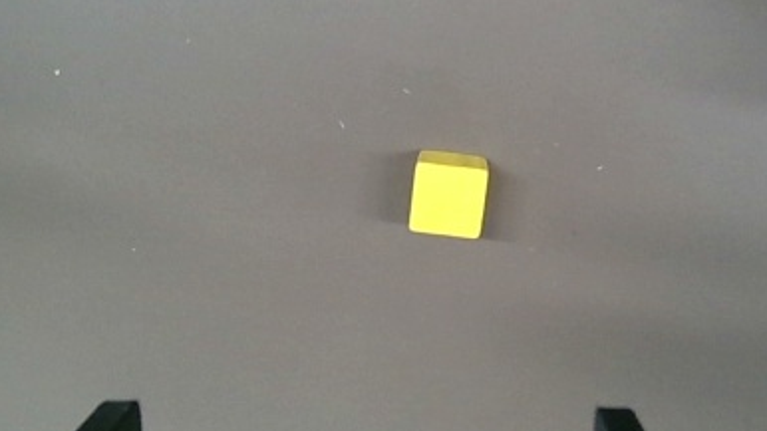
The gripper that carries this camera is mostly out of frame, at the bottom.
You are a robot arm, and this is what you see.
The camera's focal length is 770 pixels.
1. Gripper needs to go left or right to reach the block at 448,195?
Right.
2. How far does the hand have to reach forward to get level with the block at 448,195?
About 0.363 metres.
